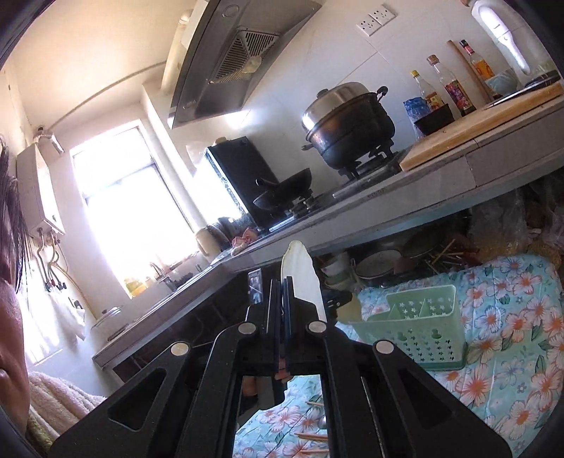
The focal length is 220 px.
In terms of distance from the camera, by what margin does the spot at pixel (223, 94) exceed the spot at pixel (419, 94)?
17.4 in
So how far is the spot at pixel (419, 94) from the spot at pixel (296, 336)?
36.8 in
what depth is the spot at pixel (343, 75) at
29.8 in
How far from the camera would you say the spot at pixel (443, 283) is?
15.8 in
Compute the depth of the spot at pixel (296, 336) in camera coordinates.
3.0 in
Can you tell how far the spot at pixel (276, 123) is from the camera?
45.7 in
